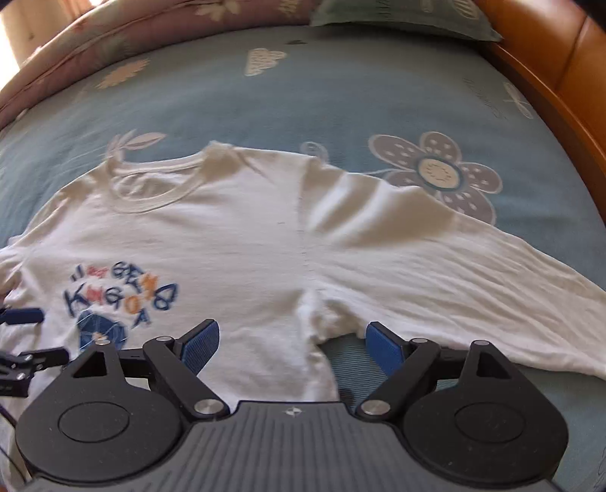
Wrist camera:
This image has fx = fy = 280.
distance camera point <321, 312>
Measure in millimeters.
Roughly 196 millimeters.
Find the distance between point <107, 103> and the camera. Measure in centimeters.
About 42.0 centimeters.
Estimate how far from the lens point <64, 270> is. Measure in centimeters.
Around 24.2 centimeters.
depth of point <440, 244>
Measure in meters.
Close to 0.222 meters.
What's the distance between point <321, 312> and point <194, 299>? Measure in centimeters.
Best guess: 10.2 centimeters.
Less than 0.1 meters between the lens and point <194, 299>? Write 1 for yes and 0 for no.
0
